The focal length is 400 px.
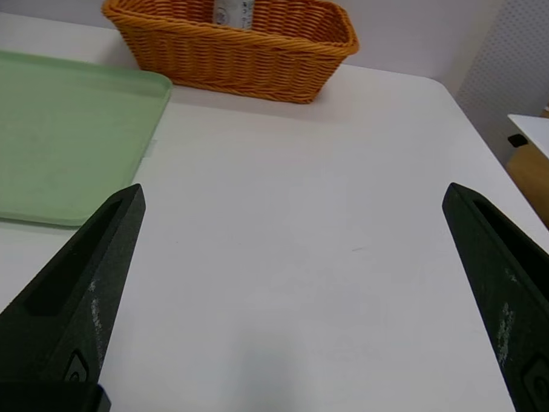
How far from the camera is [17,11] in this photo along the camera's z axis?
596mm

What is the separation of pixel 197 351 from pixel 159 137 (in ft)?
0.80

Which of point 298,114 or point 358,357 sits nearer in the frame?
point 358,357

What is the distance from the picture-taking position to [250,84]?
492 millimetres

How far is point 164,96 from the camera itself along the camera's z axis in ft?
1.53

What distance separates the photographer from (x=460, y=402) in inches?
9.43

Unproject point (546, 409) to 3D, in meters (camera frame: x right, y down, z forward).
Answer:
(0.054, 0.040, 0.079)

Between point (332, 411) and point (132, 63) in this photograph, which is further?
point (132, 63)

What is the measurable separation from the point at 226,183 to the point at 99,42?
0.37 metres

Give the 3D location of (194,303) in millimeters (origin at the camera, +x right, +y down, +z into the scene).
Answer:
(-53, 65, 259)

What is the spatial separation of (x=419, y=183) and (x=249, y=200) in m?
0.19

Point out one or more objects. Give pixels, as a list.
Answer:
- bottle [233,8]

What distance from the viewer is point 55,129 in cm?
37.8

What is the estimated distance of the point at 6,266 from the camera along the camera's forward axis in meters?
0.25

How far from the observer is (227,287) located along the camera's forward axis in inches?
10.78

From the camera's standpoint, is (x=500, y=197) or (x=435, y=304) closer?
(x=435, y=304)

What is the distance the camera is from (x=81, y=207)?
11.97 inches

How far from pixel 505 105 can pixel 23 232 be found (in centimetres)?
161.4
